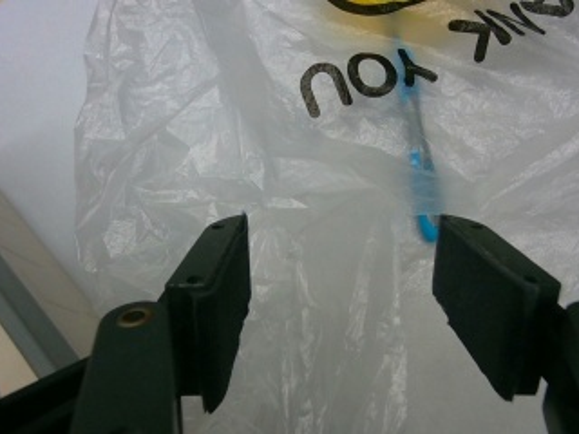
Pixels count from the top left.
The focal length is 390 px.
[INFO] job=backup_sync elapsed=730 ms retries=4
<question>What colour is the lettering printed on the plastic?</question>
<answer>Black</answer>
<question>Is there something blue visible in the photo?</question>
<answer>Yes, there is</answer>
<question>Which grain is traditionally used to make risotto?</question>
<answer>Rice</answer>
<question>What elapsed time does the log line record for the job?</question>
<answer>730 ms</answer>
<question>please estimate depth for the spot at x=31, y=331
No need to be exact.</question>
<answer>The spot at x=31, y=331 appears at a camera distance of 4 inches.</answer>
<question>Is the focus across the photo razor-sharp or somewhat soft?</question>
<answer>Somewhat soft</answer>
